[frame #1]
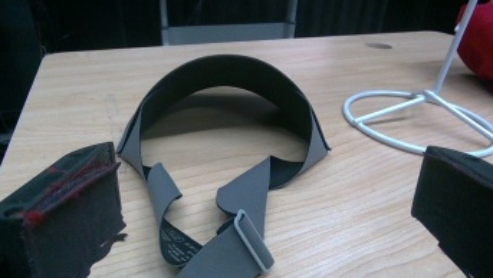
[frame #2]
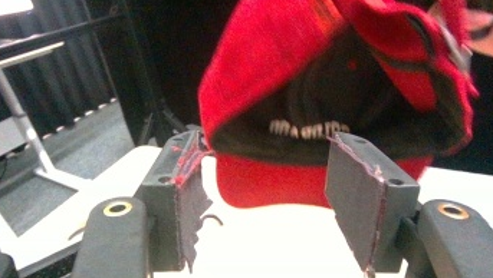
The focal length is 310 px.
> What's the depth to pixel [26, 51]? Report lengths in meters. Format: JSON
{"result_m": 1.087}
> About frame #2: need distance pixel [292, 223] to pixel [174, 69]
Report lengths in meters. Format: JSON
{"result_m": 1.391}
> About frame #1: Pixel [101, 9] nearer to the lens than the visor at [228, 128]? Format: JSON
{"result": false}
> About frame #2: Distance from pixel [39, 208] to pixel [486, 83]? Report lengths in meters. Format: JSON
{"result_m": 1.966}
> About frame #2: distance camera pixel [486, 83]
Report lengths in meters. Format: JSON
{"result_m": 1.052}
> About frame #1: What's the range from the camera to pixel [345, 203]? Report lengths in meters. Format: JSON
{"result_m": 0.200}
